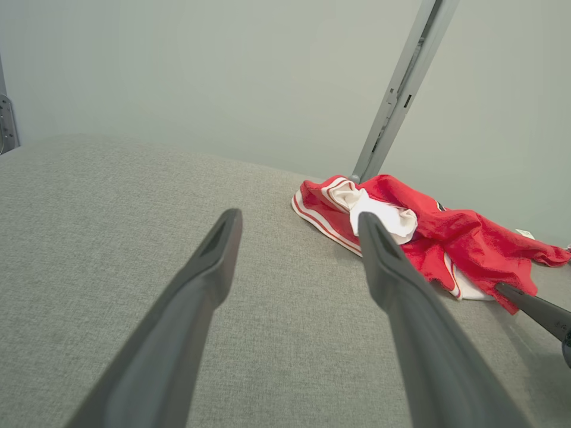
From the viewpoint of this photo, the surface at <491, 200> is 92.6 cm away.
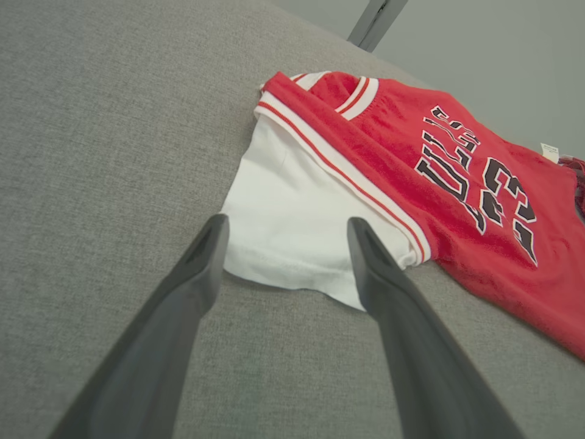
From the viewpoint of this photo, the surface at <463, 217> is 24.3 cm away.
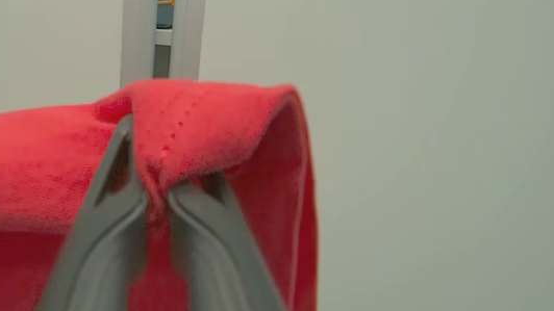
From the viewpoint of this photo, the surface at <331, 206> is 61.6 cm away.
